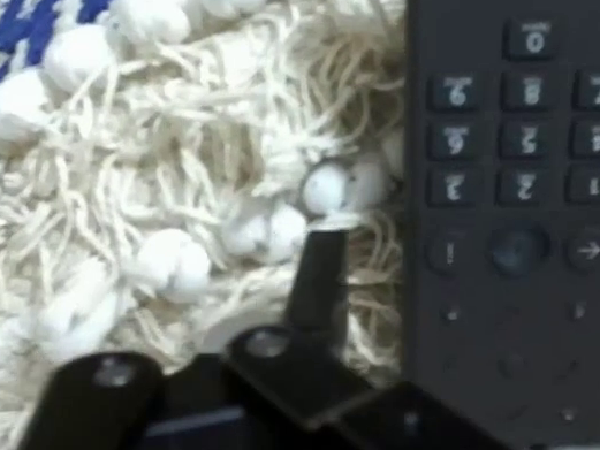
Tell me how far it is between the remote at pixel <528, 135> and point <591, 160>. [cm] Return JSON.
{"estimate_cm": 1.4}
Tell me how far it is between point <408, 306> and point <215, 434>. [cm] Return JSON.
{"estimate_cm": 6.4}
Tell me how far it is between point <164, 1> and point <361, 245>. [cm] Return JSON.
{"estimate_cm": 6.8}
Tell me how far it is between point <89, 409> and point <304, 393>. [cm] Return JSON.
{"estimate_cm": 2.5}
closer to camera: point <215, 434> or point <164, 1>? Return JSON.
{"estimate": "point <215, 434>"}
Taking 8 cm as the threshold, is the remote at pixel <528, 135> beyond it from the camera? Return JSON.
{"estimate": true}
